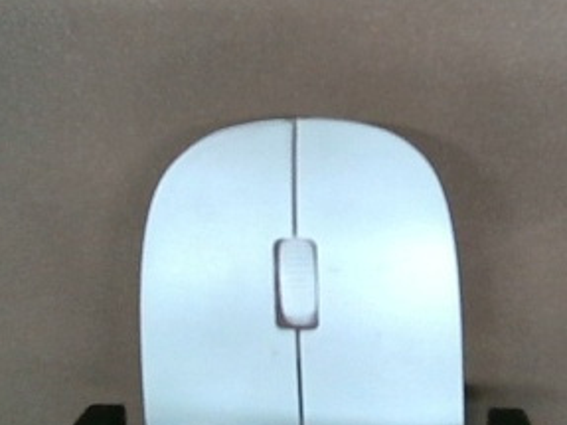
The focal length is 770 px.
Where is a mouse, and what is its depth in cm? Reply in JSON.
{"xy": [301, 325], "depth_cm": 12.9}
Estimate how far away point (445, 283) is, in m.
0.13
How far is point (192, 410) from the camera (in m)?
0.13
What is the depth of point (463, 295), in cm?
14.9
